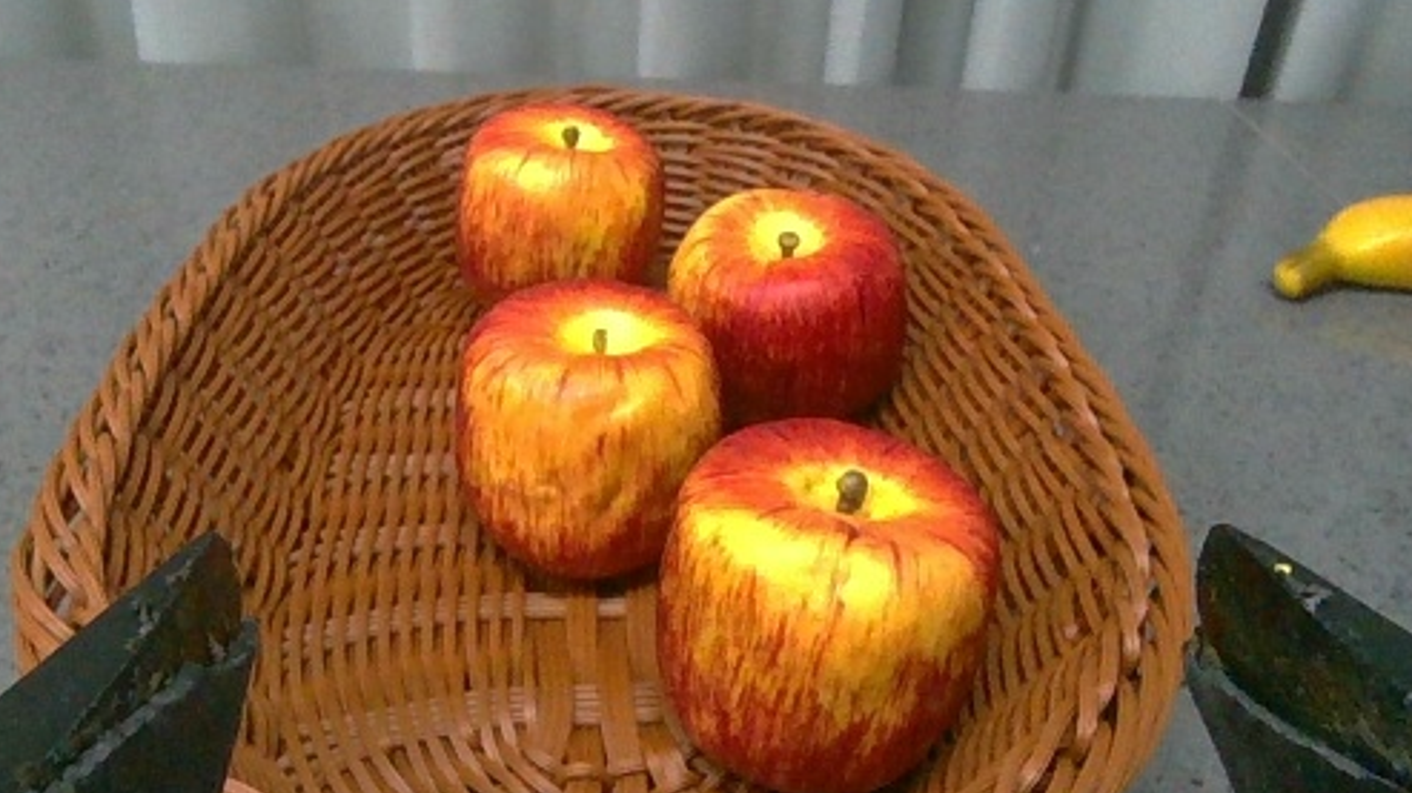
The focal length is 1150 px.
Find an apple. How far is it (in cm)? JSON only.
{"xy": [829, 562], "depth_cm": 20.2}
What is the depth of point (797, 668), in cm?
20.5
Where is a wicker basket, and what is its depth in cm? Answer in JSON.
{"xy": [465, 788], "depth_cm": 23.6}
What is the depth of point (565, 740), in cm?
24.9
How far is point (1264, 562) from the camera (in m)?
0.089
